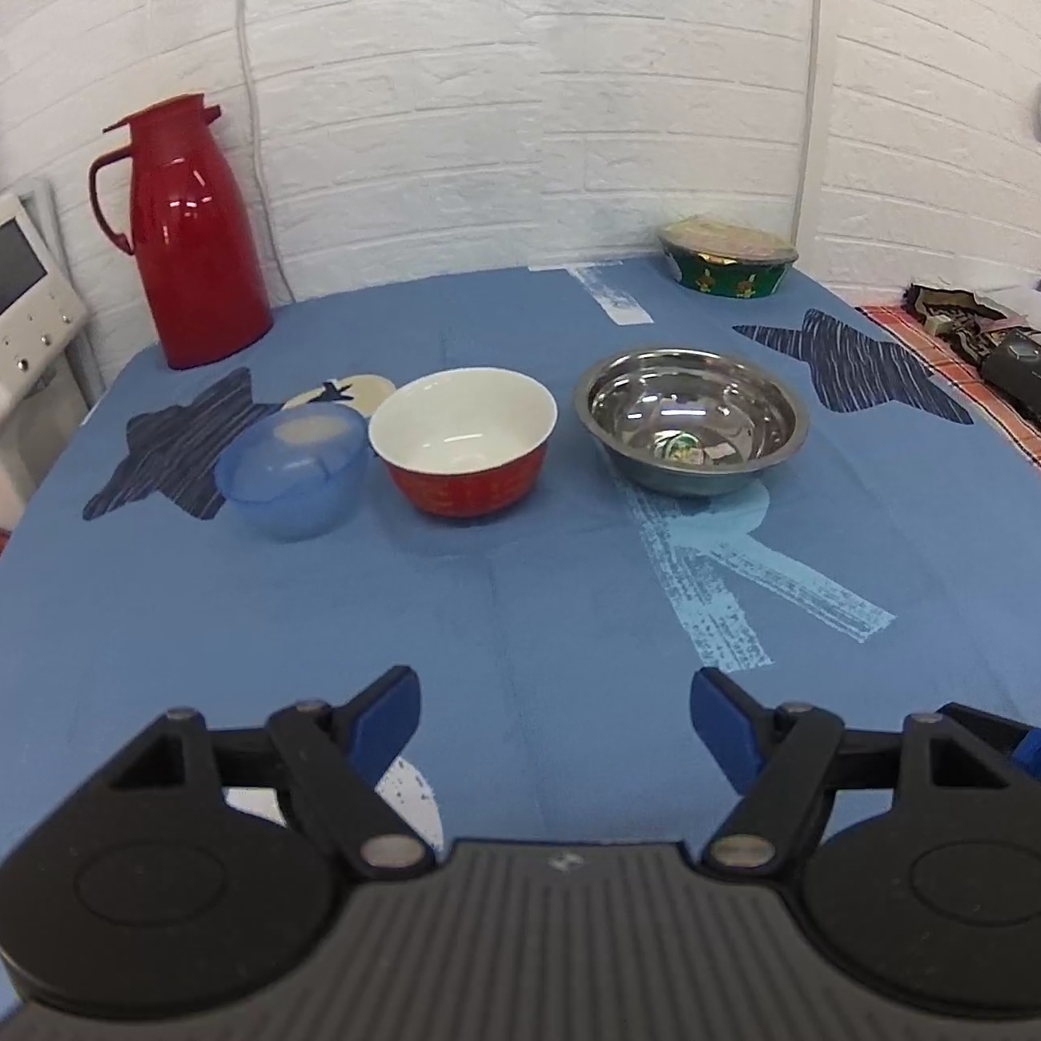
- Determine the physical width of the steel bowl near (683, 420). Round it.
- 0.14 metres
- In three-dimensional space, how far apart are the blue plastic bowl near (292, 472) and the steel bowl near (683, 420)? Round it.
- 0.27 metres
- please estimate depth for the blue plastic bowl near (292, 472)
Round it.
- 0.38 metres
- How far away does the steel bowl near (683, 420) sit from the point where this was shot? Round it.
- 0.39 metres
